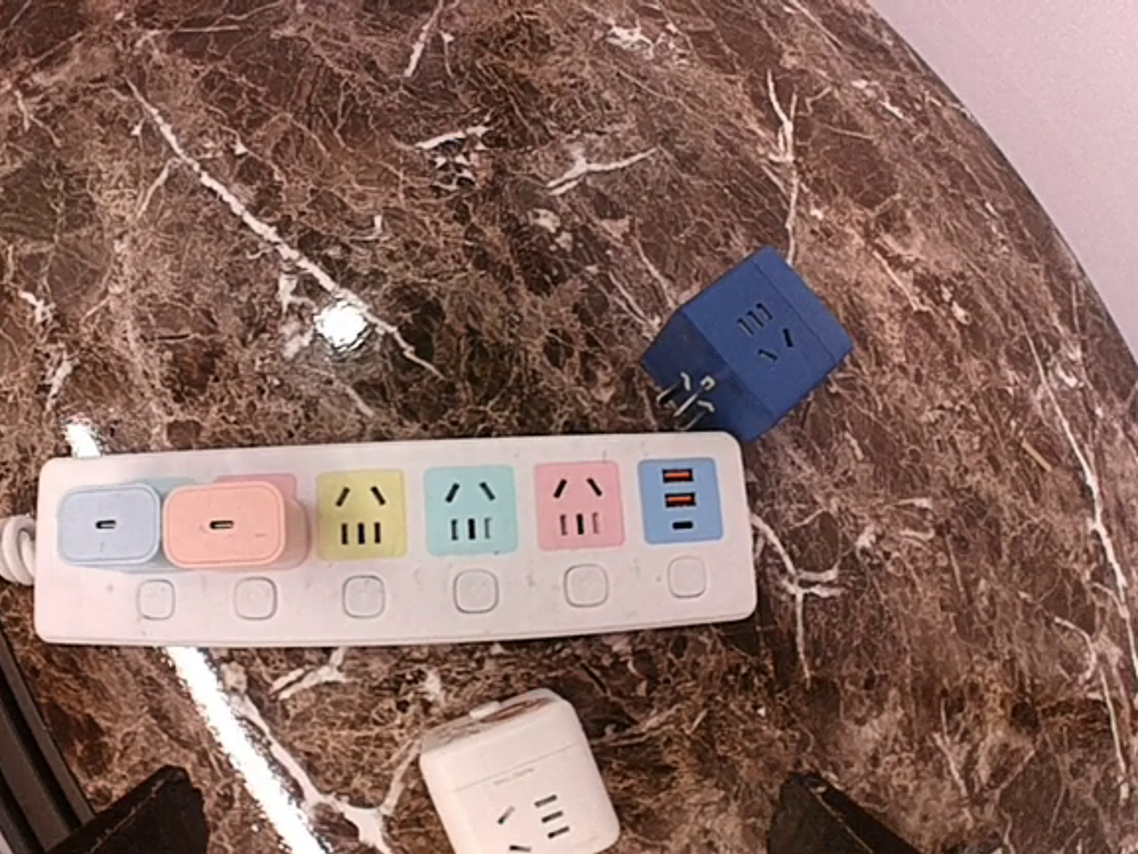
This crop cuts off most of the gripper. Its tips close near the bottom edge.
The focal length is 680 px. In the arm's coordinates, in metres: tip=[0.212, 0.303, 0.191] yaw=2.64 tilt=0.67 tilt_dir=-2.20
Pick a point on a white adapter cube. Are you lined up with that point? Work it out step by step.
White adapter cube: at (509, 770)
Where the gripper would land, going straight down: (452, 696)
Offset right in the image ≈ 0.016 m
Offset up in the image ≈ -0.020 m
Image right, in the arm's axes = (cos(yaw), sin(yaw)) = (cos(2.64), sin(2.64)) = (-0.877, 0.481)
Image up, in the arm's axes = (-sin(yaw), cos(yaw)) = (-0.481, -0.877)
Move = offset right * image right + offset up * image up = 0.016 * (-0.877, 0.481) + (-0.020) * (-0.481, -0.877) = (-0.004, 0.025) m
New position = tip + move = (0.212, 0.303) + (-0.004, 0.025) = (0.208, 0.328) m
Length of the move = sqrt((-0.004)^2 + 0.025^2) = 0.025 m
Lined up (within 0.02 m)? 0.025 >= 0.02, so no
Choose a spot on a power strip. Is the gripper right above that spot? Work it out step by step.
Power strip: at (509, 537)
Where the gripper would land, going straight down: (452, 696)
Offset right in the image ≈ 0.021 m
Offset up in the image ≈ 0.063 m
Image right, in the arm's axes = (cos(yaw), sin(yaw)) = (cos(2.64), sin(2.64)) = (-0.877, 0.481)
Image up, in the arm's axes = (-sin(yaw), cos(yaw)) = (-0.481, -0.877)
Move = offset right * image right + offset up * image up = 0.021 * (-0.877, 0.481) + 0.063 * (-0.481, -0.877) = (-0.049, -0.045) m
New position = tip + move = (0.212, 0.303) + (-0.049, -0.045) = (0.163, 0.258) m
Length of the move = sqrt((-0.049)^2 + (-0.045)^2) = 0.067 m
Lined up (within 0.02 m)? 0.067 >= 0.02, so no
